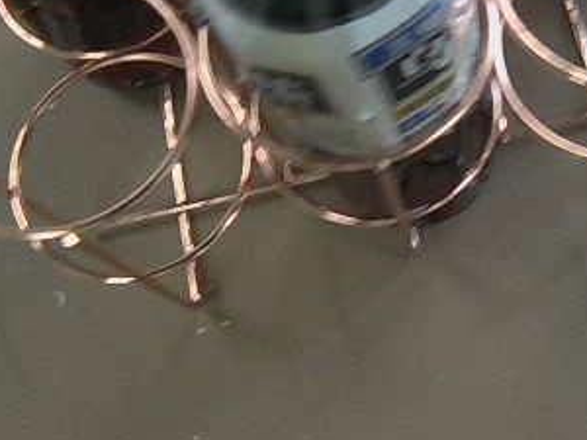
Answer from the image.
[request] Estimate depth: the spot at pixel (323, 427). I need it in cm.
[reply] 34.7 centimetres
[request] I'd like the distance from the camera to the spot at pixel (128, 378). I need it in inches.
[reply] 14.6 inches
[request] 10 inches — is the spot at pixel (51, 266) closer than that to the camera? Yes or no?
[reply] no
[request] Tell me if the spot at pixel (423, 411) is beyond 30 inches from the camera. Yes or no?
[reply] no
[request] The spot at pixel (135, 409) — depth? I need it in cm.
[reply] 36.6 centimetres
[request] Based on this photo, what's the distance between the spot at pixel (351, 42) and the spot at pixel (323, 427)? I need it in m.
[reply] 0.189 metres
